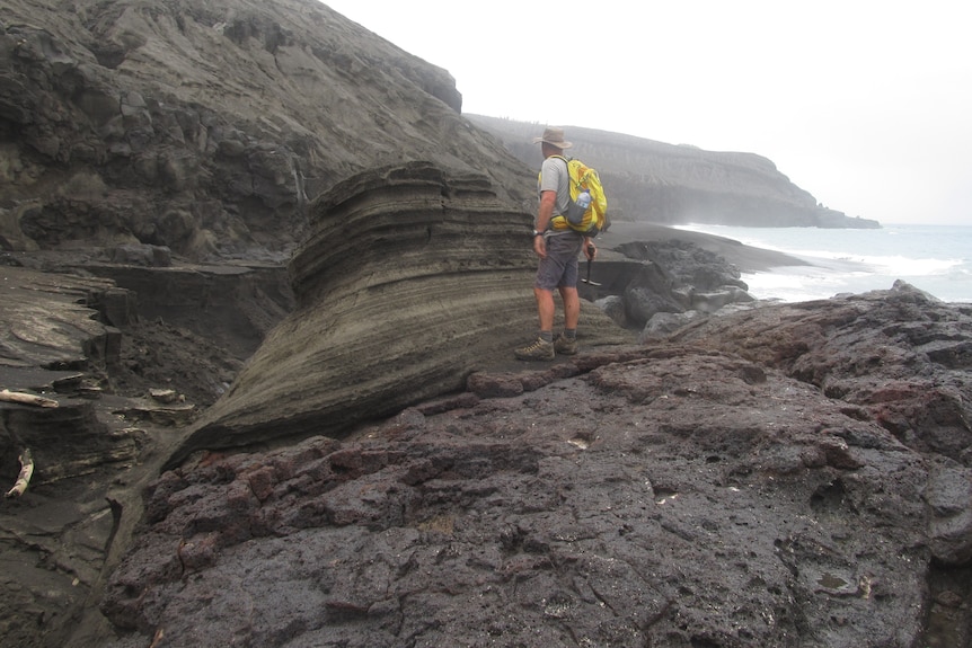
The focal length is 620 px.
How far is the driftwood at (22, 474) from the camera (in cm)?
458.6
